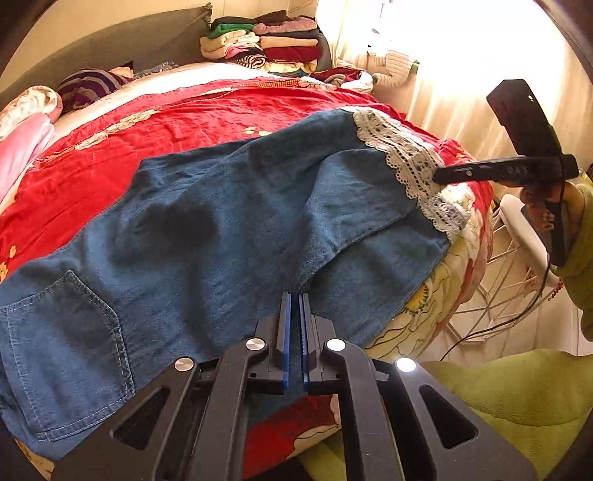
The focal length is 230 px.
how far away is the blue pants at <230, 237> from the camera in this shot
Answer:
Maybe 14.9cm.
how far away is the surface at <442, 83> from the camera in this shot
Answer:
Maybe 95.7cm.
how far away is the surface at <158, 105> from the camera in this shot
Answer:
Maybe 40.1cm.
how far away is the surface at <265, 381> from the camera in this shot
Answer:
Maybe 6.5cm.
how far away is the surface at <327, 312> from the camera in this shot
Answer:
Maybe 13.8cm.
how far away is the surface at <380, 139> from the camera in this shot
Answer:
Maybe 21.9cm.
